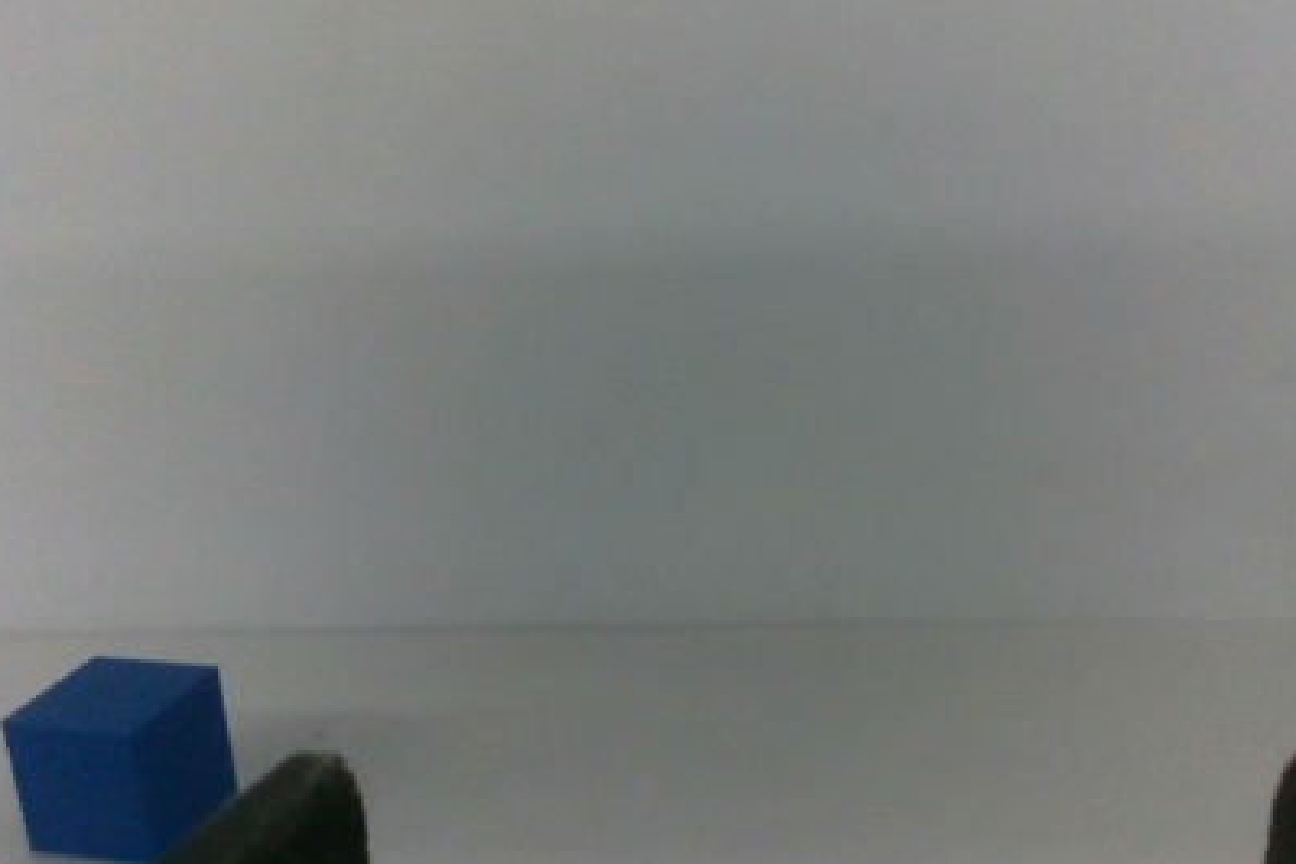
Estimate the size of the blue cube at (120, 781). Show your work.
Actual size ≈ 7.2 cm
Edge pixels: (120, 660), (120, 862)
Size in the image = 862 - 660 = 202 px
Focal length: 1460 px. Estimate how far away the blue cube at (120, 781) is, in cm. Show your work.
Distance from the camera = focal length * actual size / size in the image = 1460 * 7.2 / 202 = 52.0 cm
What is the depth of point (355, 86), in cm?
60.4
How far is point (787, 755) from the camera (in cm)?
56.1
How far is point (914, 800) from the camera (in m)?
0.526
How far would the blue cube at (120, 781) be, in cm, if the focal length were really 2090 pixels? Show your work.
Distance from the camera = focal length * actual size / size in the image = 2090 * 7.2 / 202 = 74.5 cm
